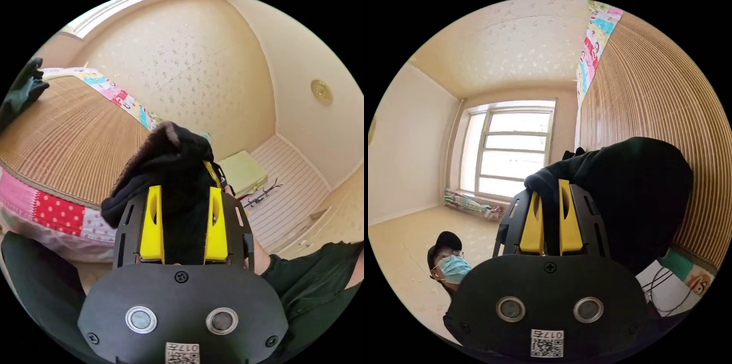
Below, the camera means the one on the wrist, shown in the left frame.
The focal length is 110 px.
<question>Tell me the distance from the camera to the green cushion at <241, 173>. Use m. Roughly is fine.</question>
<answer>2.5 m</answer>
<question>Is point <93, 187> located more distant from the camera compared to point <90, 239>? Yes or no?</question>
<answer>yes</answer>
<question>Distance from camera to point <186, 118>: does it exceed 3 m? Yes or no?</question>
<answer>no</answer>
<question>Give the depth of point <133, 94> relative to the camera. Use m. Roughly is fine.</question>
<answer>1.3 m</answer>
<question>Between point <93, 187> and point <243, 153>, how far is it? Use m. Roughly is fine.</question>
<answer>3.1 m</answer>
